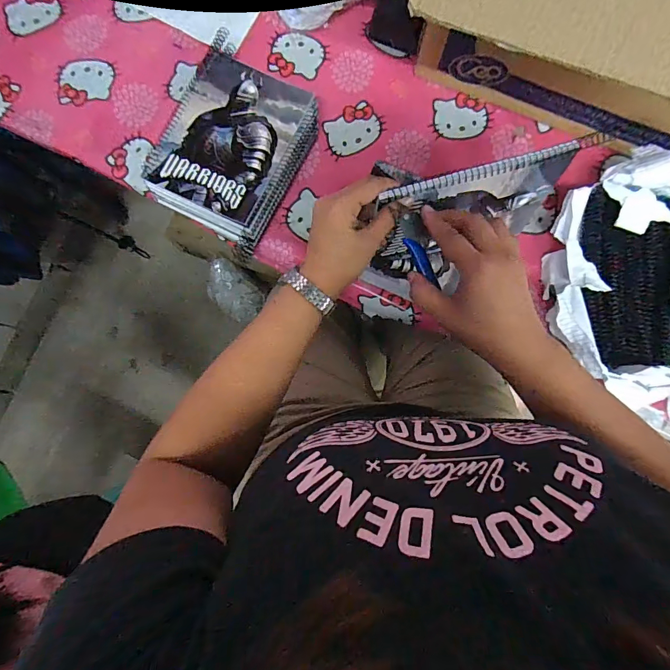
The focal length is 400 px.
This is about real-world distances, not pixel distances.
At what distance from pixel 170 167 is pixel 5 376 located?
103.4 cm

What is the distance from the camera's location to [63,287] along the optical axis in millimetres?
1193

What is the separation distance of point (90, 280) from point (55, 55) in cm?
75.4

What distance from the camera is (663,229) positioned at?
0.524 meters

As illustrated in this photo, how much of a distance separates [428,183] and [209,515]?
333 mm

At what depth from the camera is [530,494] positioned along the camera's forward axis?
0.226 meters

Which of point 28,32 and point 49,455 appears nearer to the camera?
point 28,32

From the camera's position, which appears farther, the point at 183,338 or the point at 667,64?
the point at 183,338

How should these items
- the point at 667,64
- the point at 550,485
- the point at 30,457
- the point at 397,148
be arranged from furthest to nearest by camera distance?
the point at 30,457 → the point at 397,148 → the point at 667,64 → the point at 550,485

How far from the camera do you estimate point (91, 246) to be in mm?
1217

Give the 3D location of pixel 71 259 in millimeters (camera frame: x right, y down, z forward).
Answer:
(-772, -222, 1179)

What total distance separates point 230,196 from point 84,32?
382mm

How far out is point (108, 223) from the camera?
1246 millimetres

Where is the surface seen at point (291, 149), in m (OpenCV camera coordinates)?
(-0.057, -0.240, 0.521)

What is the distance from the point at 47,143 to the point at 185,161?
0.788ft

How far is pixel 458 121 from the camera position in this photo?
58.6 cm

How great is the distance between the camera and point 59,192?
1.093 m

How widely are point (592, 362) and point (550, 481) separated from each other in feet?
1.069

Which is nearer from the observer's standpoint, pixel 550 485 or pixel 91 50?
pixel 550 485

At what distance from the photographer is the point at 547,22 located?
0.323m

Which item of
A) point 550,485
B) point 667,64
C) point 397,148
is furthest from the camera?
point 397,148

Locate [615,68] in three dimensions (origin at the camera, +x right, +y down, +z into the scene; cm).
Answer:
(22.0, -20.9, 31.5)

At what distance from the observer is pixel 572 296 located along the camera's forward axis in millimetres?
509
